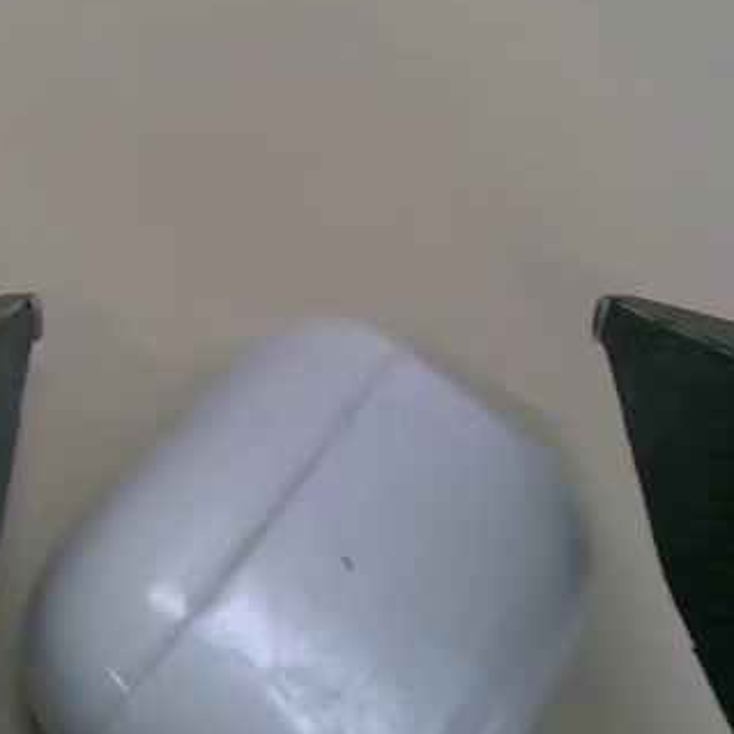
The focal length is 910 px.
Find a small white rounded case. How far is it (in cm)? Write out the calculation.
Position in the image: (314, 597)
Opposite edges: (111, 495), (529, 732)
Span in the image = sqrt((529 - 111)^2 + (732 - 495)^2) = 481 px
Real span ≈ 4.3 cm
Distance = focal length * real span / span in the image = 910 * 4.3 / 481 = 8.1 cm
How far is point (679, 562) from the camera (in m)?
0.078
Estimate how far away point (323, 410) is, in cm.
9.0
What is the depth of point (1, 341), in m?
0.082
